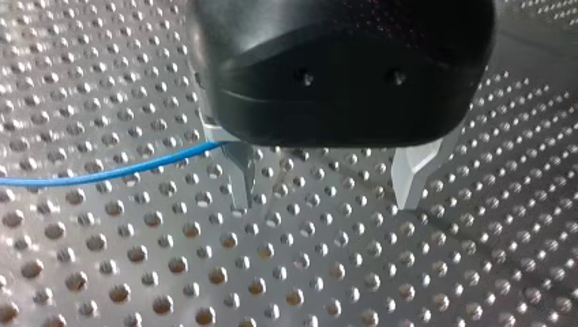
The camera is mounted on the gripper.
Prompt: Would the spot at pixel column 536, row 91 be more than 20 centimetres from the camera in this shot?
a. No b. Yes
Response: b.

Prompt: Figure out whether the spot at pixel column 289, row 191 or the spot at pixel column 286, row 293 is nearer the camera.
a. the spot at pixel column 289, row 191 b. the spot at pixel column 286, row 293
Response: b.

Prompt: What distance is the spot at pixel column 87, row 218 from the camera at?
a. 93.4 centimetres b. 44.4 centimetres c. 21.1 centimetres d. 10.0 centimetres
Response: c.

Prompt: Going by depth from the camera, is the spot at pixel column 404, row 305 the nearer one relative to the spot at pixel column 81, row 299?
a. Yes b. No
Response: b.

